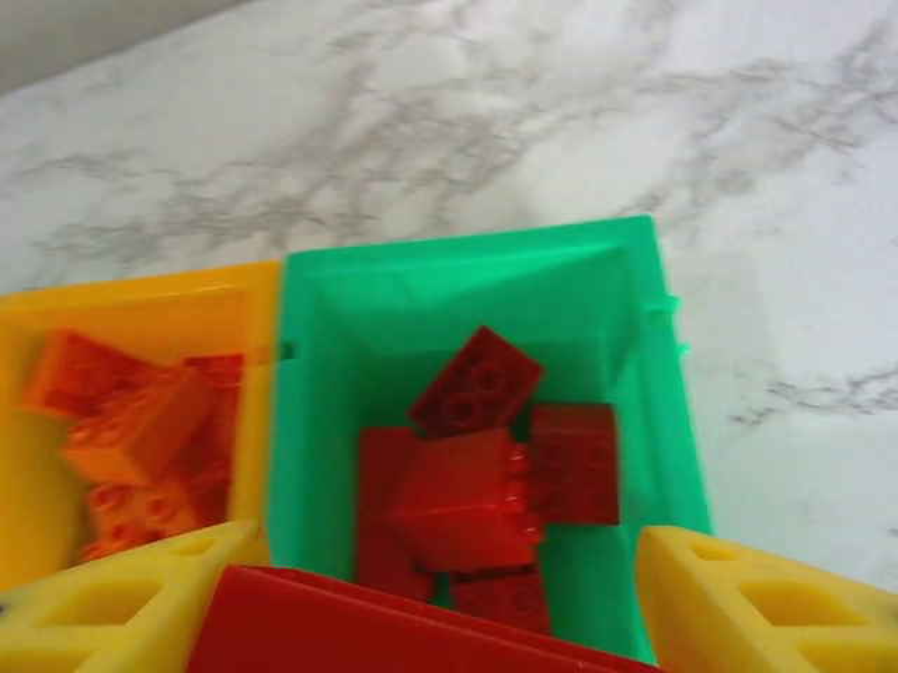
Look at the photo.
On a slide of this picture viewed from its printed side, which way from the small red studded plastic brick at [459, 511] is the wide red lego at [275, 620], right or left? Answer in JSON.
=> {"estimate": "left"}
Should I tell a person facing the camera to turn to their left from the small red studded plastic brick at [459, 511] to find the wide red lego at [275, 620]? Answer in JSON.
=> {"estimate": "no"}
